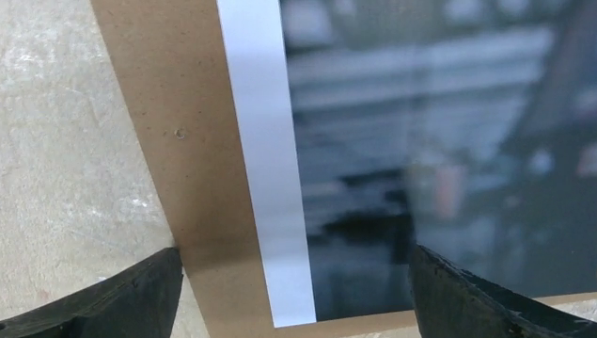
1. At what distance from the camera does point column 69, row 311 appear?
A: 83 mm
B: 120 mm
A
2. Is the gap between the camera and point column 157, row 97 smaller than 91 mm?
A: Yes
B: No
B
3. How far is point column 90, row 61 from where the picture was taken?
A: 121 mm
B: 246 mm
A
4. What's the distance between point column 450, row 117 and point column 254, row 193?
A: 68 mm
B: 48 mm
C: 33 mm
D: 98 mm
A
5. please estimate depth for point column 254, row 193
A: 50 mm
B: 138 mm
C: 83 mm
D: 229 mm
B
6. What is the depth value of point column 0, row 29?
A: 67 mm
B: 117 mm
B
